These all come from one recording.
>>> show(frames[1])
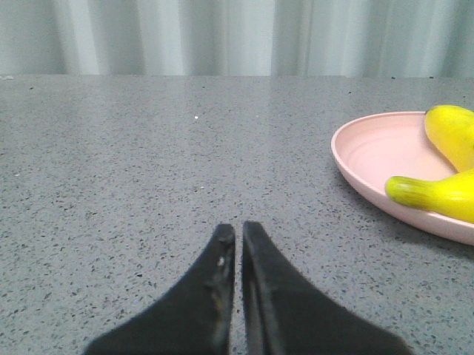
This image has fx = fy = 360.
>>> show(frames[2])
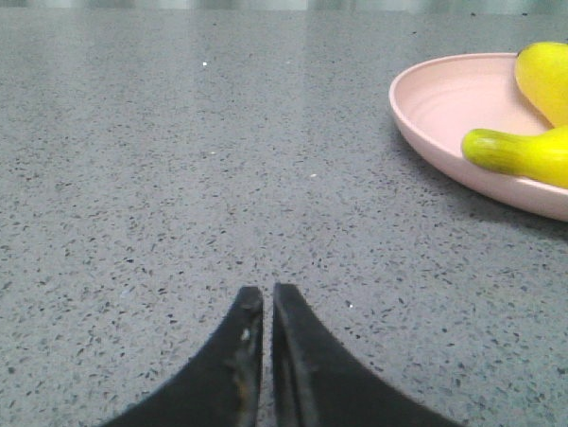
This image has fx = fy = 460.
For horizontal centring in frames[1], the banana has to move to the left.
